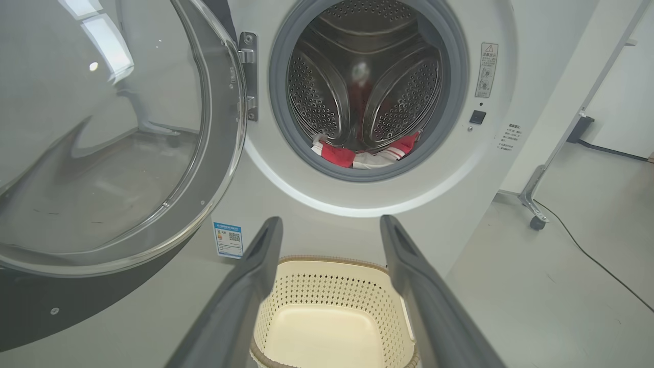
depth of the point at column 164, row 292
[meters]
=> 0.497 meters
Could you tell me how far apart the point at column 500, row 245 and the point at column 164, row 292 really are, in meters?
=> 1.087 meters
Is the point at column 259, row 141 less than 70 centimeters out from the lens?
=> yes
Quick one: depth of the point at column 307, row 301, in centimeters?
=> 52.0 centimeters
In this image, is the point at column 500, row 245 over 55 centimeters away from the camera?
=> yes
